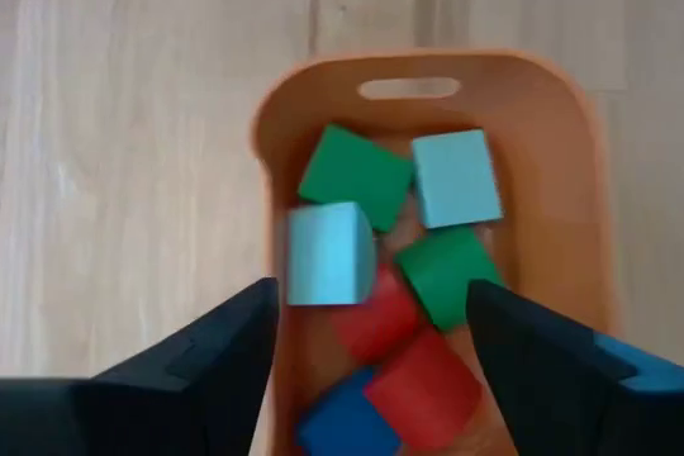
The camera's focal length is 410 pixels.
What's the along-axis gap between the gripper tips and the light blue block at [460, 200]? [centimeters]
~5.5 cm
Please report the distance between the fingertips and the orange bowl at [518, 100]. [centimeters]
~8.2 cm
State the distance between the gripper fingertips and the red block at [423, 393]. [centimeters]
~5.2 cm
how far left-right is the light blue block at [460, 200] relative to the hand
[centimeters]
3.7 cm right
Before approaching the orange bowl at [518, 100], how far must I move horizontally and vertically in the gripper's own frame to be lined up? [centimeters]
4.9 cm right; 5.0 cm up
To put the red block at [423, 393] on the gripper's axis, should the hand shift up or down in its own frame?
down
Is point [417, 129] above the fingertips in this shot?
yes
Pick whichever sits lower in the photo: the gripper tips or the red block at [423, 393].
the red block at [423, 393]
